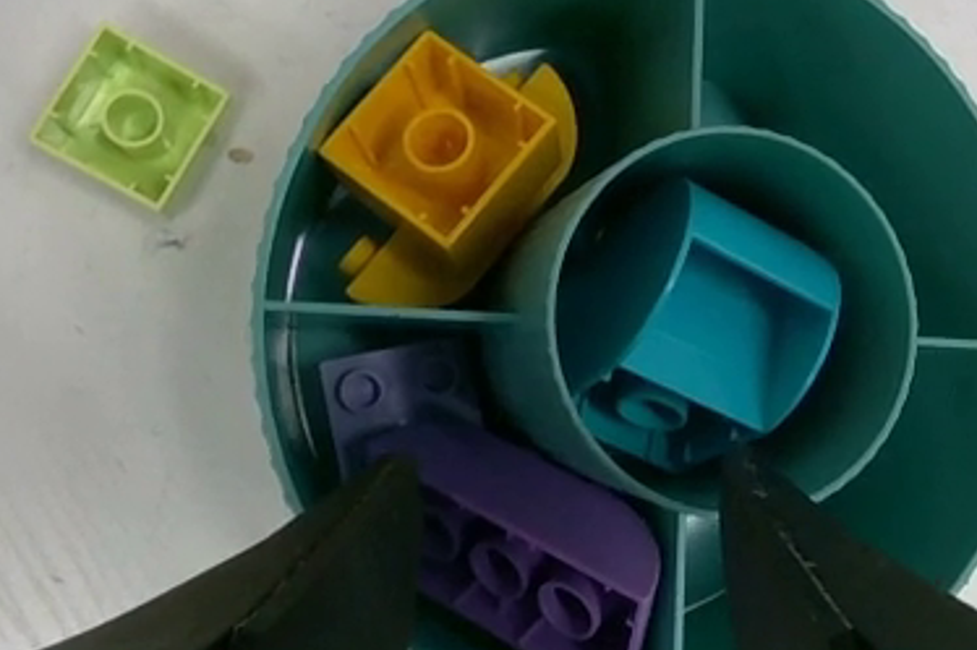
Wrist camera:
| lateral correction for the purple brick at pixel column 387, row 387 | Left. |
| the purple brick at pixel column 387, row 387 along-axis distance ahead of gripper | 0.048m. |
